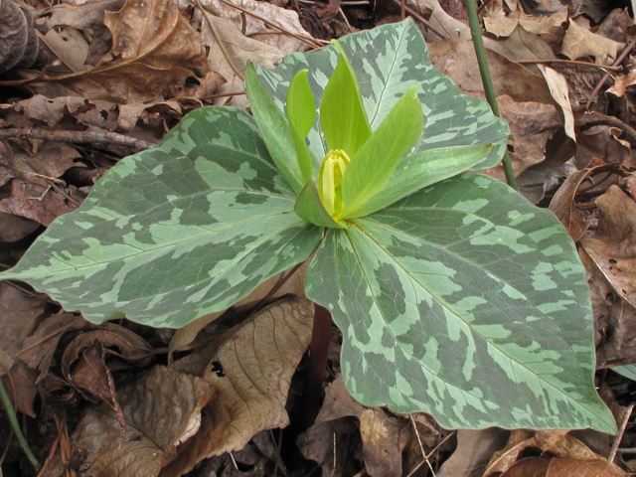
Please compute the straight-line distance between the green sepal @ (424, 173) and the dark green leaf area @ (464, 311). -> 0.044 m
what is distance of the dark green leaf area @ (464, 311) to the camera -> 0.207 m
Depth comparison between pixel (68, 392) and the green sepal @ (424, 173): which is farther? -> pixel (68, 392)
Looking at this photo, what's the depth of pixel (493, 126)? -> 0.240 m
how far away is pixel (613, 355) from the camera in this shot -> 0.280 m
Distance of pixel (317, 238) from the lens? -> 0.219 m
